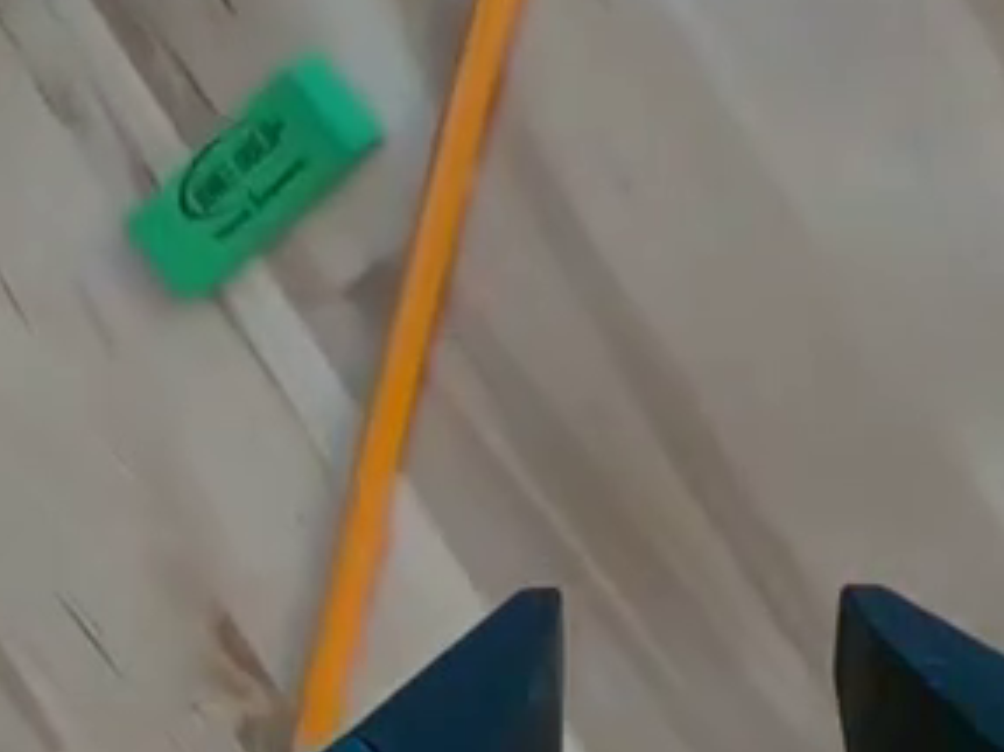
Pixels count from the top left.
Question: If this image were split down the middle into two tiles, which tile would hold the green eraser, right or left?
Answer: left

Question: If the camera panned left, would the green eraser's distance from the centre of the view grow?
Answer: no

